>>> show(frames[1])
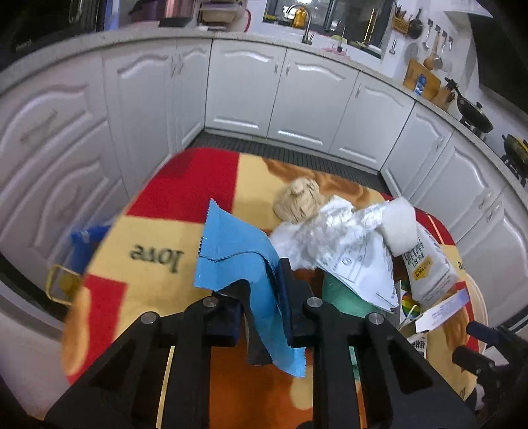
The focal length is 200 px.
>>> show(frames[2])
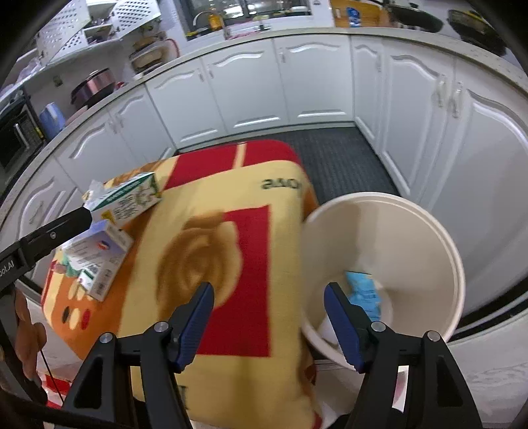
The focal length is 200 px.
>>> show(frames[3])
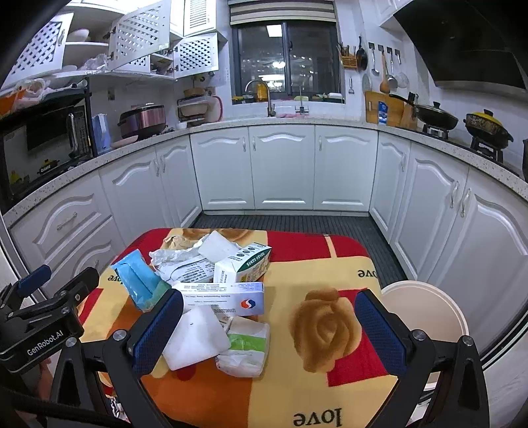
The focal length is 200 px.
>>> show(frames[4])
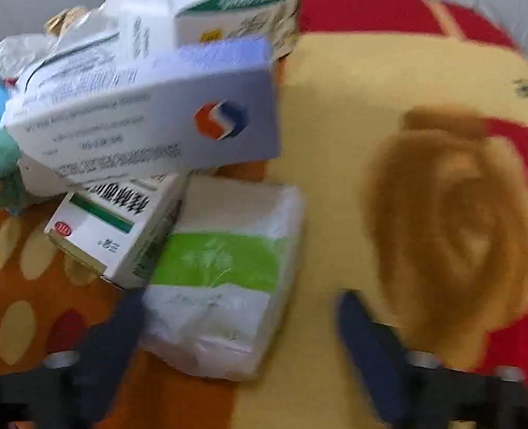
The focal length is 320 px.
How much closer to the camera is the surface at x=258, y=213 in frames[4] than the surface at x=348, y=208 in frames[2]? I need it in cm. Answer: 18.7
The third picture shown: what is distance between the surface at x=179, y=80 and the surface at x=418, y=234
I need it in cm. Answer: 221.3
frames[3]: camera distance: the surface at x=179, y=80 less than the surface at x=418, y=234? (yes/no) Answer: No.
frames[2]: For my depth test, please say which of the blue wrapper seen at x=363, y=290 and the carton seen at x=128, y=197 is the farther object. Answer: blue wrapper
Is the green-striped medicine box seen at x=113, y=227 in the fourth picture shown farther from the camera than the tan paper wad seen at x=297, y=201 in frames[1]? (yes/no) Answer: No.
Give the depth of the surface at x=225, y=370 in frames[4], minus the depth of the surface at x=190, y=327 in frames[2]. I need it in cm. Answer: 2.6
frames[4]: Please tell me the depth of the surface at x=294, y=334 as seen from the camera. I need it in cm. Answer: 12.0
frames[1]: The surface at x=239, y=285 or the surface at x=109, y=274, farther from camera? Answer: surface at x=109, y=274
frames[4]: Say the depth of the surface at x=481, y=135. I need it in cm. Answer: 14.9
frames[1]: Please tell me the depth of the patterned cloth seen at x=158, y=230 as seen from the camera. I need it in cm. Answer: 19.9
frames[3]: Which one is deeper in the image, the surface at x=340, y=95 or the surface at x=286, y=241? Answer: surface at x=340, y=95
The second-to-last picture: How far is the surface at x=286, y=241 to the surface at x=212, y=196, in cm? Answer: 130.6
